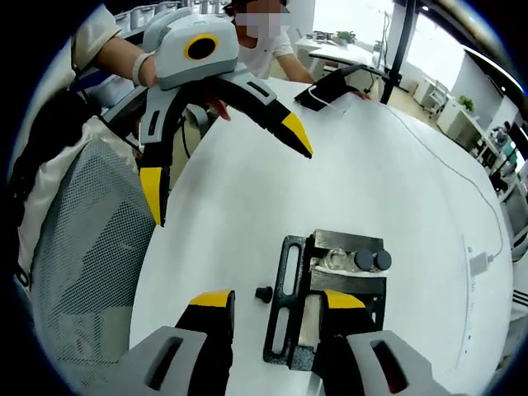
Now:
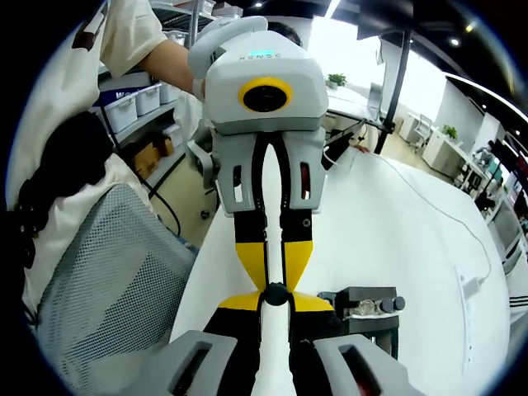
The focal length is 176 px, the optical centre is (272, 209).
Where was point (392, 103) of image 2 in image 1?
[398, 54]
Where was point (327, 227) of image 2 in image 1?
[307, 166]
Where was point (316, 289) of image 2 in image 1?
[282, 234]
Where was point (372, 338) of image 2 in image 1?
hidden
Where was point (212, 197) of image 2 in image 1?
hidden
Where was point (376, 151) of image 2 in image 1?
[382, 101]
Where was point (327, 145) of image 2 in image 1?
[314, 85]
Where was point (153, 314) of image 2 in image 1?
[127, 260]
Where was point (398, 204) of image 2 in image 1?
[399, 152]
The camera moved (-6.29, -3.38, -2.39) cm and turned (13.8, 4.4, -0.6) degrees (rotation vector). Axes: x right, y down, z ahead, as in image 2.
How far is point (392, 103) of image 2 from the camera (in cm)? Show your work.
In image 1: (398, 54)
Lens distortion: too large to triangulate
Estimated depth ≈ 53.7 cm
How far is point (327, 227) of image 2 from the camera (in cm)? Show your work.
In image 1: (307, 166)
Lens distortion: small
With the camera's turn undone = (307, 166) rotated by (-13.8, -4.4, 0.6) degrees = (293, 210)
Disparity in x = 293 − 327 = -34 px
Pixels from centre = 293 − 272 = 21 px
Depth = (focal length × move right − pixels from centre × move ahead) / disparity = (176 × (-6.29) − 21 × (-2.39)) / (-34) = (-1107.04 − (-50.19)) / (-34) = -1056.85 / (-34) = 31.1 cm
